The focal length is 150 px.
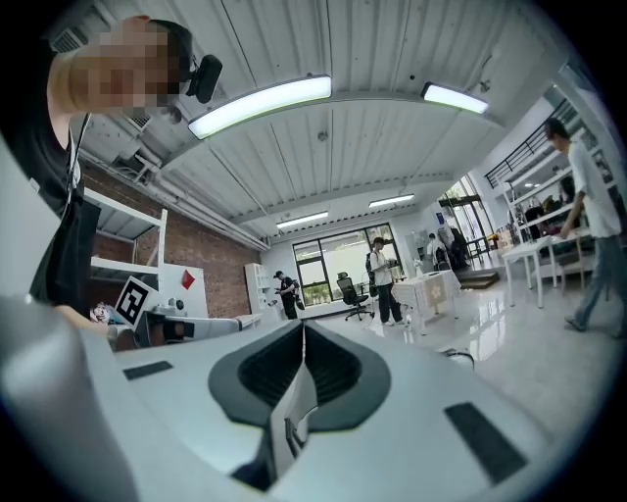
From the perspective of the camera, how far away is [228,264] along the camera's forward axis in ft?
9.481

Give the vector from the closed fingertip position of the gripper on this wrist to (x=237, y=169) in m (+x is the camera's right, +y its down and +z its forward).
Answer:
(-0.955, -1.225, 1.725)

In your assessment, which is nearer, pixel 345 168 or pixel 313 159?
pixel 313 159

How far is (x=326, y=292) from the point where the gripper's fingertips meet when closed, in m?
4.580

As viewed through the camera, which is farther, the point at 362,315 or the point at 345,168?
the point at 362,315

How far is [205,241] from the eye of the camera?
2311 millimetres

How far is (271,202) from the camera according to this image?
2.872 meters

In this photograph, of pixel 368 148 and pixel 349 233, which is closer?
pixel 368 148

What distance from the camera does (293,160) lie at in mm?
1925

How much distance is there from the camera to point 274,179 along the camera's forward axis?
88.58 inches

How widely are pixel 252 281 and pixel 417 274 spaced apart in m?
3.353

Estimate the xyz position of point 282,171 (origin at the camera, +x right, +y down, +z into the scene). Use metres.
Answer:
(-0.351, -1.238, 2.090)

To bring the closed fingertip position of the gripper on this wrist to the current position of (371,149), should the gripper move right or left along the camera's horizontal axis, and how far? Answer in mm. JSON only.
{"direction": "right", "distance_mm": 1028}

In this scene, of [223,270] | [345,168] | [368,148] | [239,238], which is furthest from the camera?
[239,238]

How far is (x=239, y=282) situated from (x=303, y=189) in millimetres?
2402

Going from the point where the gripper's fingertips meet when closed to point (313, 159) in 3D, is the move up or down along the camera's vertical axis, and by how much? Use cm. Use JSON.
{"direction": "up", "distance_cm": 142.1}

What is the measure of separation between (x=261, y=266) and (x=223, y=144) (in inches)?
116.97

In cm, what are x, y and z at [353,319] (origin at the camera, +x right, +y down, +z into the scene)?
(113.7, 161.0, 326.7)

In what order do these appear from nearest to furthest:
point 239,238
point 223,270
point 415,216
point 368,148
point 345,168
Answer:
point 368,148, point 345,168, point 223,270, point 239,238, point 415,216

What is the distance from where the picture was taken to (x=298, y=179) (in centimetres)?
237.1

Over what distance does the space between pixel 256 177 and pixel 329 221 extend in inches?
111.18

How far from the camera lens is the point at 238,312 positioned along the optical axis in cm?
280.4

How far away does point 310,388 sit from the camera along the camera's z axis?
54.6 cm

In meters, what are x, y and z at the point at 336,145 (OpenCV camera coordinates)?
(0.430, -1.477, 1.778)

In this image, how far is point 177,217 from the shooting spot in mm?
1758

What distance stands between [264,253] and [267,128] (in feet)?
12.328

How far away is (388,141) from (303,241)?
3.546 m
